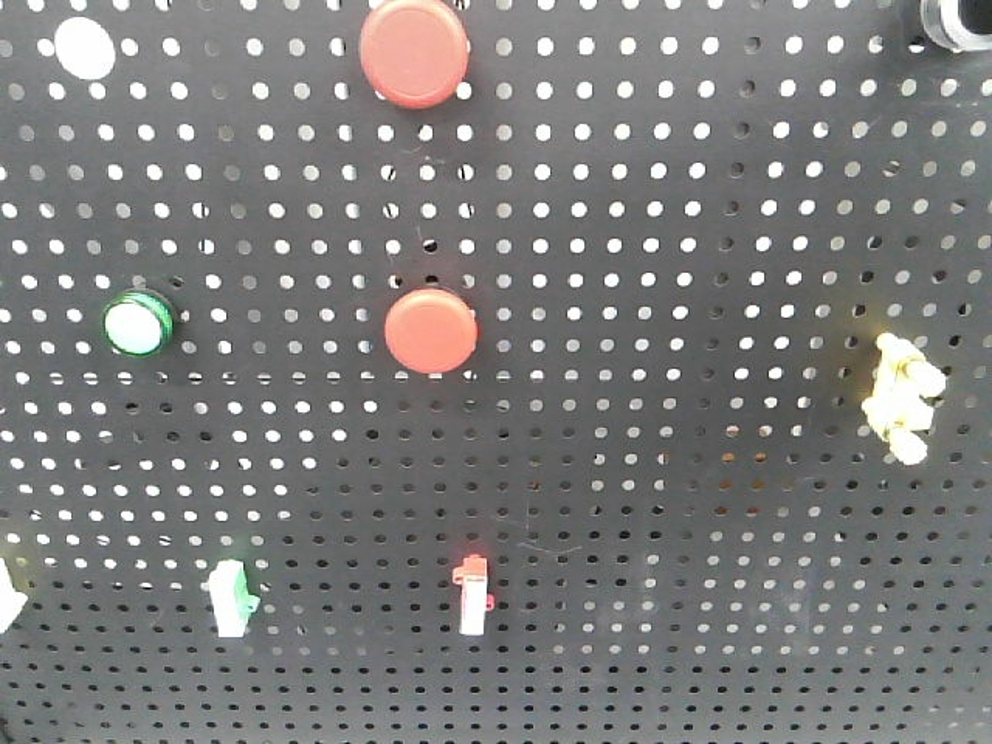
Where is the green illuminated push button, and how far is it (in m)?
(137, 324), 0.328 m
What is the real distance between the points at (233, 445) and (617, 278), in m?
0.199
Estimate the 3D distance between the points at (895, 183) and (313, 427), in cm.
27.8
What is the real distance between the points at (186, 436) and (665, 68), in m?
0.271
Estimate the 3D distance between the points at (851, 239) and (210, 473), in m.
0.318
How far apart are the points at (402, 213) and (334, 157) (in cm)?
3.5
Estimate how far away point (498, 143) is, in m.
0.308
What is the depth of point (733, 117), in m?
0.305
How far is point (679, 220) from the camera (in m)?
0.322
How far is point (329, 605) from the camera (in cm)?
41.5
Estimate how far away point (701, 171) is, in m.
0.314
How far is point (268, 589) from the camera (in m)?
0.411
